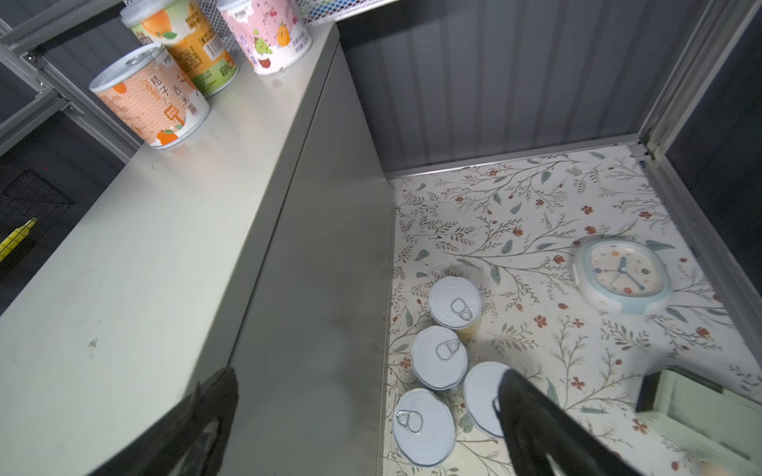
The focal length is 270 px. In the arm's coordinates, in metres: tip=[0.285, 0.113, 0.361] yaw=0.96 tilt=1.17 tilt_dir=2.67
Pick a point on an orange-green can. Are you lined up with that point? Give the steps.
Orange-green can: pixel (168, 22)
Where the gripper would land if lowered vertically: (441, 437)
Error right in the picture ≈ -0.180 m
Error up in the picture ≈ 0.301 m
Picture right, in the arm's axes = (cos(yaw), sin(yaw)) = (cos(0.96), sin(0.96)) = (0.574, 0.819)
Picture up, in the arm's axes = (-sin(yaw), cos(yaw)) = (-0.819, 0.574)
Move = error right × picture right + error up × picture up = -0.180 × (0.574, 0.819) + 0.301 × (-0.819, 0.574) = (-0.350, 0.025) m
Goal = tip + move = (0.285, 0.113) + (-0.350, 0.025) = (-0.065, 0.138) m
Length of the move = √((-0.350)² + 0.025²) = 0.351 m
Lined up (within 0.02 m)? 0.351 ≥ 0.02, so no
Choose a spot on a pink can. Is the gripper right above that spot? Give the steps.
Pink can: pixel (266, 23)
Where the gripper would land if lowered vertically: (441, 437)
Error right in the picture ≈ -0.084 m
Error up in the picture ≈ 0.291 m
Picture right, in the arm's axes = (cos(yaw), sin(yaw)) = (cos(0.96), sin(0.96)) = (0.574, 0.819)
Picture up, in the arm's axes = (-sin(yaw), cos(yaw)) = (-0.819, 0.574)
Move = error right × picture right + error up × picture up = -0.084 × (0.574, 0.819) + 0.291 × (-0.819, 0.574) = (-0.287, 0.098) m
Goal = tip + move = (0.285, 0.113) + (-0.287, 0.098) = (-0.002, 0.211) m
Length of the move = √((-0.287)² + 0.098²) = 0.303 m
Lined up (within 0.02 m)? 0.303 ≥ 0.02, so no
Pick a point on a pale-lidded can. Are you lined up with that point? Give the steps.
Pale-lidded can: pixel (144, 86)
Where the gripper would land if lowered vertically: (441, 437)
Error right in the picture ≈ -0.189 m
Error up in the picture ≈ 0.227 m
Picture right, in the arm's axes = (cos(yaw), sin(yaw)) = (cos(0.96), sin(0.96)) = (0.574, 0.819)
Picture up, in the arm's axes = (-sin(yaw), cos(yaw)) = (-0.819, 0.574)
Move = error right × picture right + error up × picture up = -0.189 × (0.574, 0.819) + 0.227 × (-0.819, 0.574) = (-0.294, -0.024) m
Goal = tip + move = (0.285, 0.113) + (-0.294, -0.024) = (-0.009, 0.089) m
Length of the move = √((-0.294)² + (-0.024)²) = 0.295 m
Lined up (within 0.02 m)? 0.295 ≥ 0.02, so no
